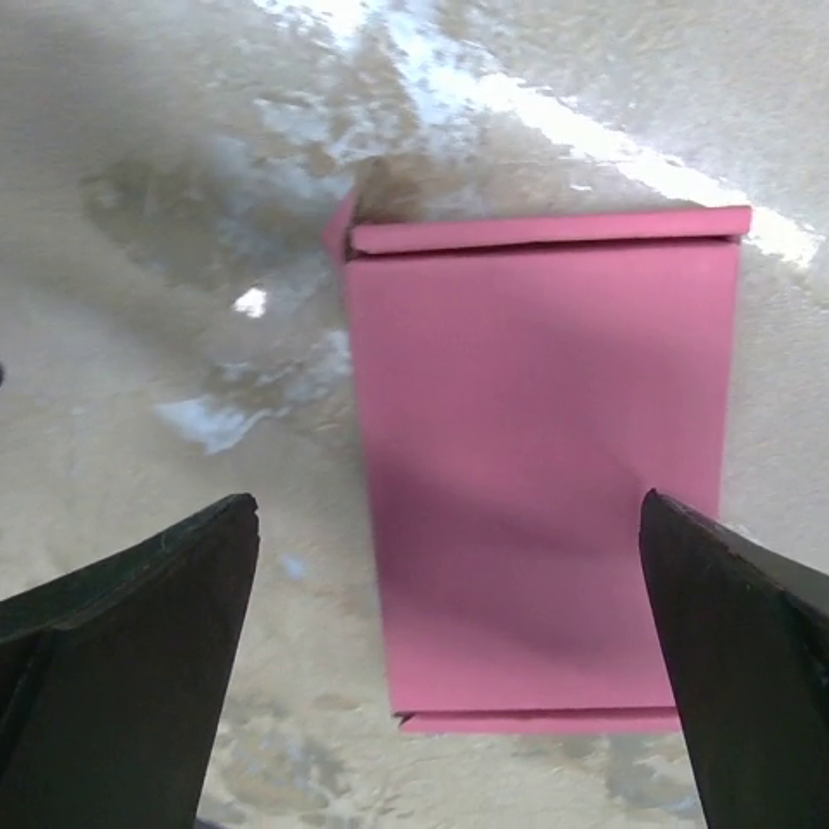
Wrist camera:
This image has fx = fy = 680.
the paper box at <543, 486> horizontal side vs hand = right
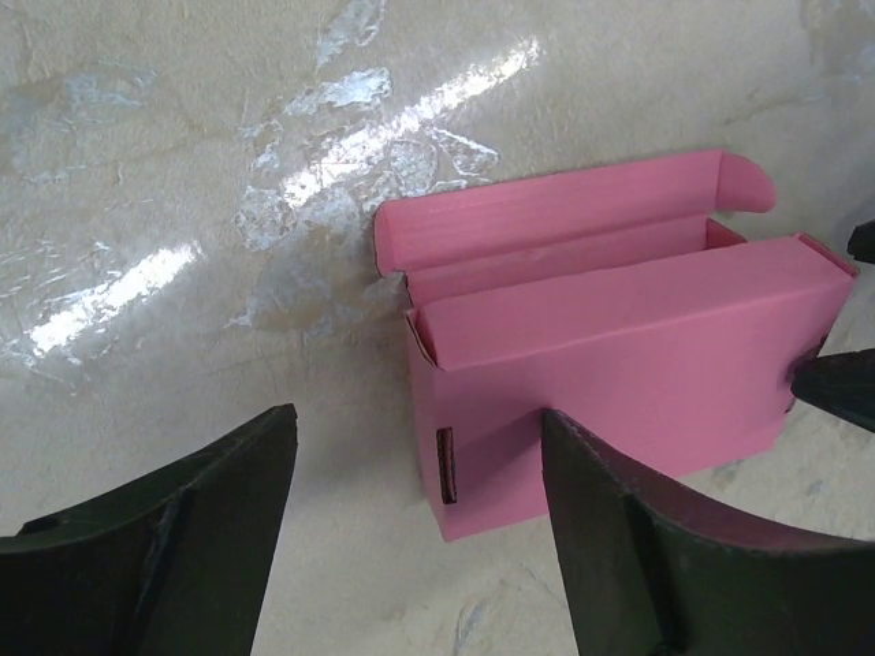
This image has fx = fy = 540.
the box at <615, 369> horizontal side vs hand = right
